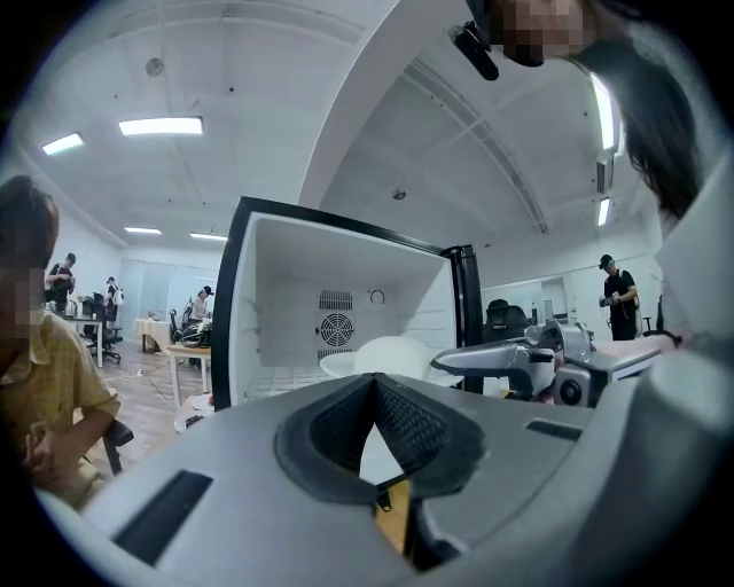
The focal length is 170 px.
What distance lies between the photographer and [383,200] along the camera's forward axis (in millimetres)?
2457

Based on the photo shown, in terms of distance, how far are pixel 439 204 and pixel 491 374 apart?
3.049 metres

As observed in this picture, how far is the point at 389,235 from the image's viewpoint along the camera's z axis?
0.274 m

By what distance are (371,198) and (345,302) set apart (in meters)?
2.469

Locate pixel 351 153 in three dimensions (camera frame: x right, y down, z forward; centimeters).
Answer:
(-19.3, -160.3, 166.3)

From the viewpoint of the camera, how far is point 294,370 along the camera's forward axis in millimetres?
311

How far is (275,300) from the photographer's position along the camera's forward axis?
0.356 m

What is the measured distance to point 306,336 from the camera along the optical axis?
37.4 centimetres

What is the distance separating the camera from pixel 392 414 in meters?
0.085

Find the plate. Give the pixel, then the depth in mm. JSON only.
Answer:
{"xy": [391, 354], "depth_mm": 165}

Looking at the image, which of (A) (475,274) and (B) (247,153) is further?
(B) (247,153)

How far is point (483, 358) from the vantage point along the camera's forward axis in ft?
0.427

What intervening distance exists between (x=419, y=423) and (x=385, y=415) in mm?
32

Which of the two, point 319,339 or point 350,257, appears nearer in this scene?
point 350,257

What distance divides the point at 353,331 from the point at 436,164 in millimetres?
2479

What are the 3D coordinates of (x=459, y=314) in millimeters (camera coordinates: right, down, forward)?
(179, 44, 316)

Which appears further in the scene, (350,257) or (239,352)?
(350,257)

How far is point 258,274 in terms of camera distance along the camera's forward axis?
0.246m
